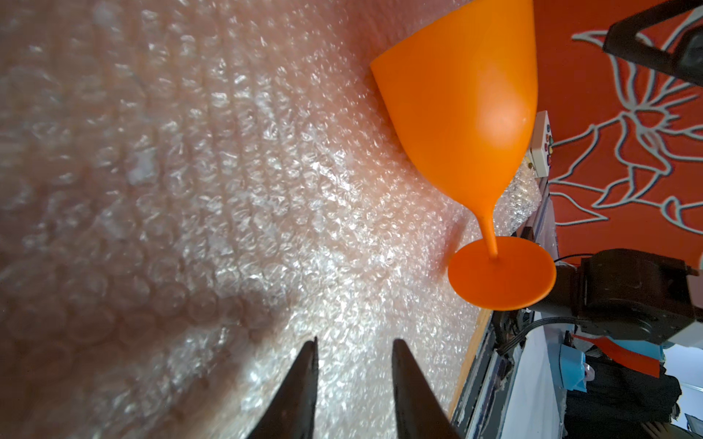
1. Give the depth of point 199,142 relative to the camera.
3.6 inches
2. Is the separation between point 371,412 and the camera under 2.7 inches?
no
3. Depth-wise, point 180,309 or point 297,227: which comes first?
point 180,309
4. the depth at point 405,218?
7.0 inches
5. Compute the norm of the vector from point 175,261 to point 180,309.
0.6 inches
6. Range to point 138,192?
3.2 inches
